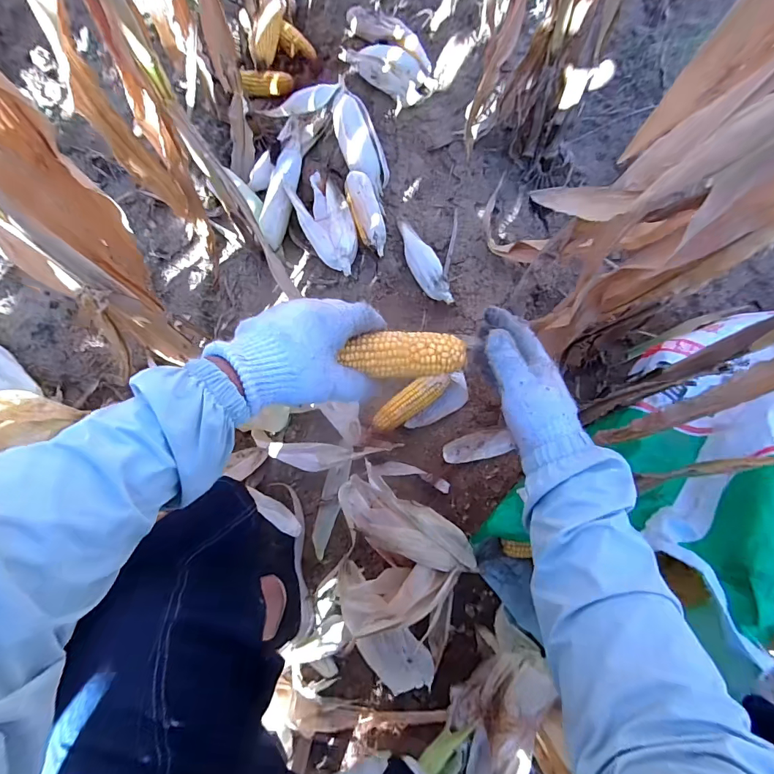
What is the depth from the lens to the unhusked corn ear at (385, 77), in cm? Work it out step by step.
Edges: (342, 48), (402, 108)
Real size parallel to the image plane ≈ 19.1 cm
Apparent size = √((402 − 342)² + (108 − 48)²) = 85 px
Focal length ≈ 410 px
Distance = focal length × real size / apparent size = 410 × 19.1 / 85 = 92.1 cm
